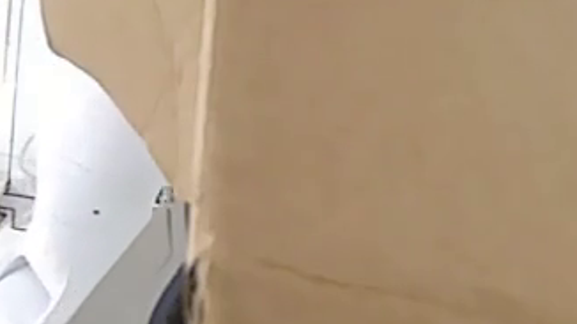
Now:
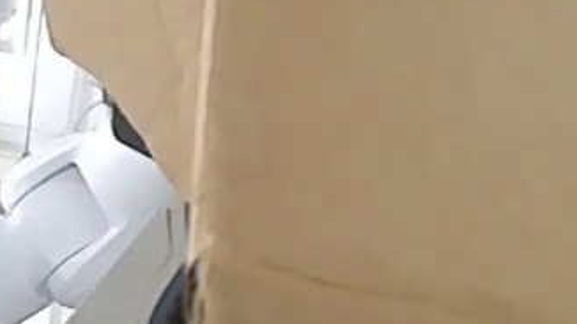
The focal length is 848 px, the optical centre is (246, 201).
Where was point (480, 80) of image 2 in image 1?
moved
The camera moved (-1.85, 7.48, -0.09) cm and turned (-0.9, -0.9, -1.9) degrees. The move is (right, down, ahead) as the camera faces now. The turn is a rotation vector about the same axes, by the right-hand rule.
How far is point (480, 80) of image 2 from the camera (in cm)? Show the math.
Same point in image 1: it moved, so can't triangulate
Depth ~ 10.3 cm
